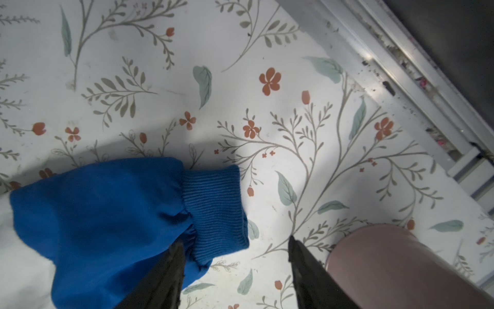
the blue ribbed cuff @ (x=214, y=209) distance from fingertips (cm):
3.6
